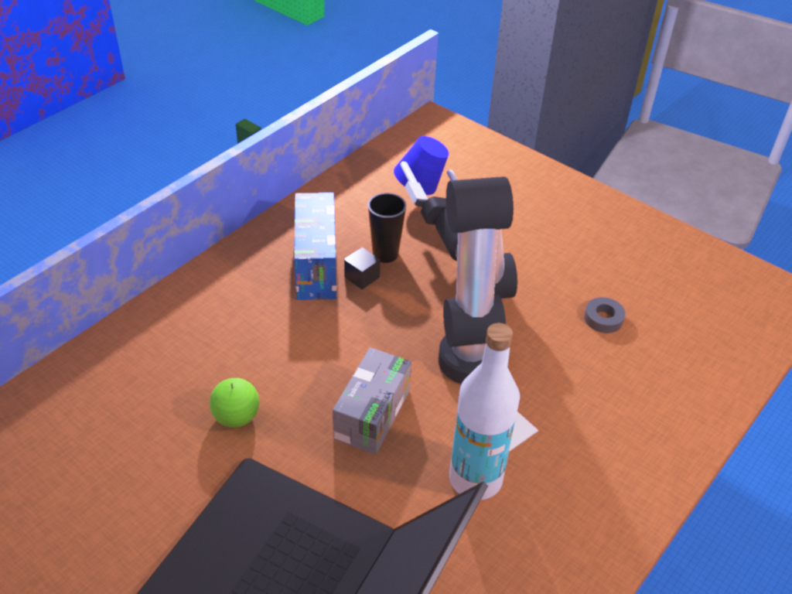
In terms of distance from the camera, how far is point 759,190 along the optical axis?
8.110ft

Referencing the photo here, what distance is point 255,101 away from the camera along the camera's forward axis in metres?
3.516

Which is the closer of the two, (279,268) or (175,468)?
(175,468)

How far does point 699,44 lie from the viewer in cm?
246.5

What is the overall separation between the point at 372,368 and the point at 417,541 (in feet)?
1.034

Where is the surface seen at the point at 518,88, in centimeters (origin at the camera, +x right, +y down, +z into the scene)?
(31.7, -53.9, 236.5)

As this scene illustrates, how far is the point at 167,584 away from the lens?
3.774 feet

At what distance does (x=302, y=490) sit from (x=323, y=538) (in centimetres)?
8.0

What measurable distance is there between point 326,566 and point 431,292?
53.9cm

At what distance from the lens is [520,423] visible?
53.50 inches

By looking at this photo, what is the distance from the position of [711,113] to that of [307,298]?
8.394 ft

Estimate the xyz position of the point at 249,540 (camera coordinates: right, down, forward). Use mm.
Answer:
(-192, 319, 1198)

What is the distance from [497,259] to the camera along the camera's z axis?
4.519 ft

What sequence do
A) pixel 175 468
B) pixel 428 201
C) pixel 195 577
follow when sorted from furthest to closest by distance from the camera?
pixel 428 201, pixel 175 468, pixel 195 577

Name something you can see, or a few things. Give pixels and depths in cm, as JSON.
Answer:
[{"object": "box", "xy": [371, 401], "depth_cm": 129.5}]

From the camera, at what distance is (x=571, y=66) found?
2380 mm

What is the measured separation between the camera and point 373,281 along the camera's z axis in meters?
1.562

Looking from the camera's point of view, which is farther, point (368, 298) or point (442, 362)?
point (368, 298)
